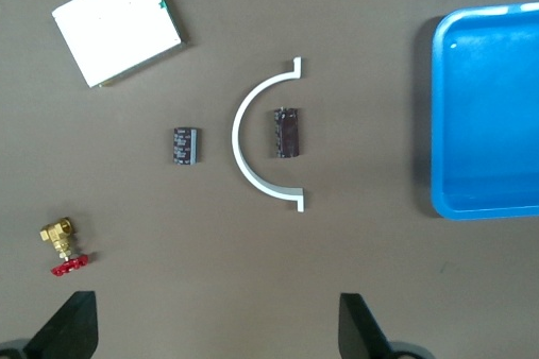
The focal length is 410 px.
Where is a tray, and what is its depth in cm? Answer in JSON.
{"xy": [506, 62], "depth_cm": 51.9}
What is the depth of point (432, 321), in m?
0.60
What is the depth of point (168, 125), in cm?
55.6
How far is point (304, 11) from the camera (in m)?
0.52
